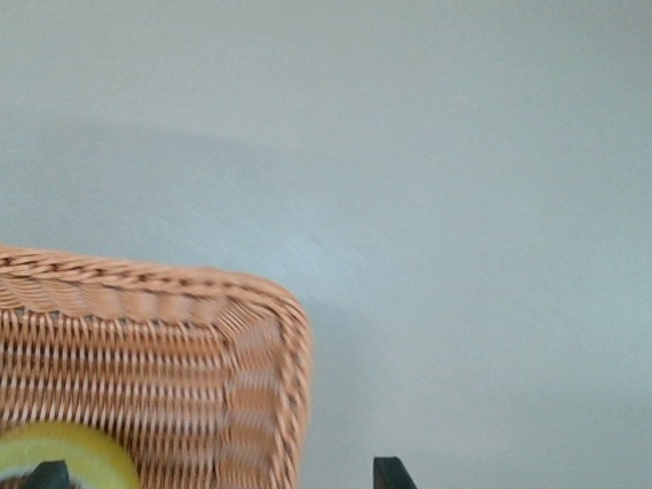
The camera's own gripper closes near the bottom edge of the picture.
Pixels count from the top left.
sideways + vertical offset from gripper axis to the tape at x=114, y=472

Left: 0.066m, down: 0.060m.

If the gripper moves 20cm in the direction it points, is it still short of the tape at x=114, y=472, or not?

No.

